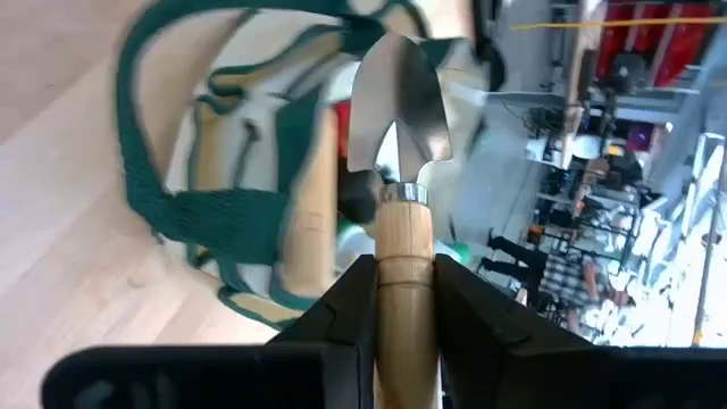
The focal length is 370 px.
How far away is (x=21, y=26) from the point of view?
158 millimetres

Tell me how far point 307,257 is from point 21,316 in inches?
6.33

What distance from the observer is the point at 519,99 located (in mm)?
2761

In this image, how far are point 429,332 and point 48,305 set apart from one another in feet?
0.70

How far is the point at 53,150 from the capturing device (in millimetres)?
178

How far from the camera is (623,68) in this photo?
3.25 m

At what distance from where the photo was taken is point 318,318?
0.07 m

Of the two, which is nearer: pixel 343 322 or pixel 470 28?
pixel 343 322

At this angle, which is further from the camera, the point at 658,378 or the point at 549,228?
the point at 549,228

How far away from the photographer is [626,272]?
418.2 cm

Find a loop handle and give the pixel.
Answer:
(170,199)

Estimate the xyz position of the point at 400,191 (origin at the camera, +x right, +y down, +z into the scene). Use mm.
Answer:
(10, -4, 106)

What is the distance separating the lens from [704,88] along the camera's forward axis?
3.68 m

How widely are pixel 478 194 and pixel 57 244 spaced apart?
345.2cm

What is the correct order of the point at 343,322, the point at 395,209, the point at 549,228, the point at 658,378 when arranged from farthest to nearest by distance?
the point at 549,228, the point at 395,209, the point at 343,322, the point at 658,378

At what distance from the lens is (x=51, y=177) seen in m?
0.18

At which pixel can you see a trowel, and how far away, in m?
[402, 135], 0.117 m

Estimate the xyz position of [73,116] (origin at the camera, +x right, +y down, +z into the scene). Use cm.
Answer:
(-14.6, -4.5, 18.1)

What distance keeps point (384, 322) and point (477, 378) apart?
0.03 metres
